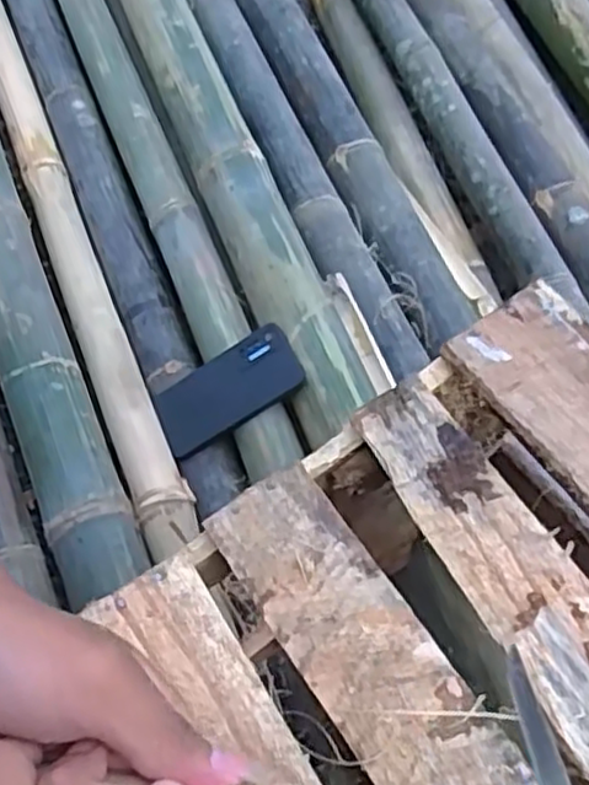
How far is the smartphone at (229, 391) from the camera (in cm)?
81.9
